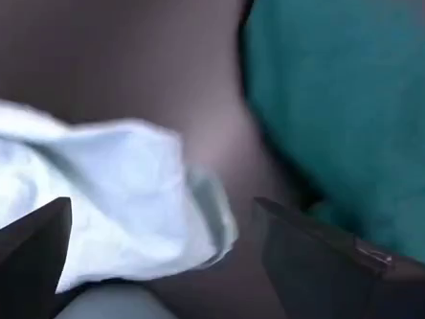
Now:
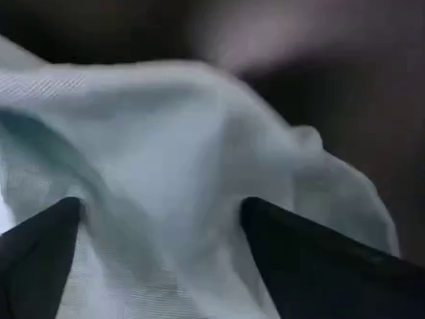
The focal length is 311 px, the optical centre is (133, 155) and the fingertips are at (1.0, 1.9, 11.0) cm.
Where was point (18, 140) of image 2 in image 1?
[57, 167]
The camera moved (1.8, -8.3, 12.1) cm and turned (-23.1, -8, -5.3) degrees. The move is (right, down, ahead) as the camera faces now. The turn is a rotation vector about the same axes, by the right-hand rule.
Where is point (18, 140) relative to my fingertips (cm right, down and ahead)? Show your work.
Match in image 1: (57, 167)
Lens distortion: small
Without the rotation = (57, 167) rotated by (23.1, 8, 5.3) degrees = (104, 32)
Shift in y = 32 - 140 = -108 px
Pixels from centre = 32 - 155 = -123 px
Depth = (focal length × move down - pixels from centre × move ahead) / shift = (311 × (-8.3) - (-123) × 12.1) / (-108) = (-2581.3 - (-1488.3)) / (-108) = -1093 / (-108) = 10.1 cm
Right of the camera = (x - centre x) × depth / focal length = (18 - 133) × 10.1 / 311 = -3.7 cm
Down from the camera = (y - centre y) × depth / focal length = (140 - 155) × 10.1 / 311 = -0.5 cm
From the fingertips = (right, down, depth) - fingertips = (-3.7, -0.5, 10.1) - (1.0, 1.9, 11.0) = (-4.7, -2.4, -0.9) cm
Would the fingertips close on that exact spot? no
